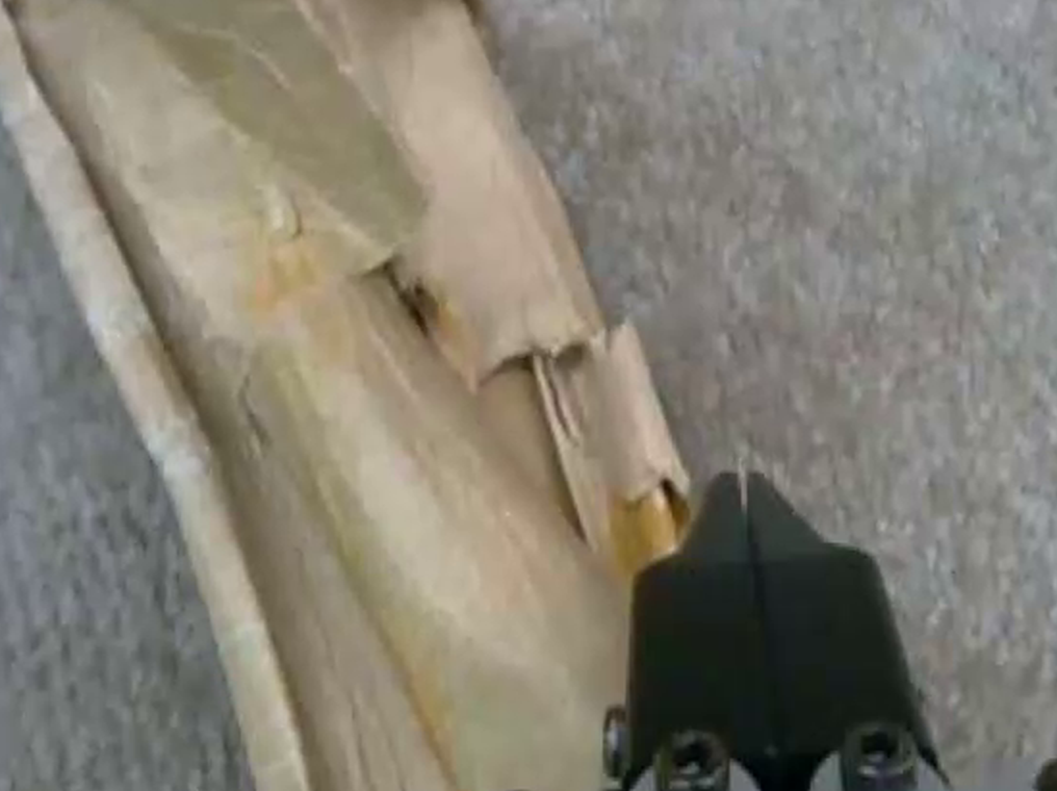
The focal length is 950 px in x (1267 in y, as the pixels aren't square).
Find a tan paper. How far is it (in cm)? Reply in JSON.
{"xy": [412, 447], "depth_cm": 11.9}
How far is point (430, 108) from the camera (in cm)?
13.9
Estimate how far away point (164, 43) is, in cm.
11.9
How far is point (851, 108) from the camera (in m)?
0.180
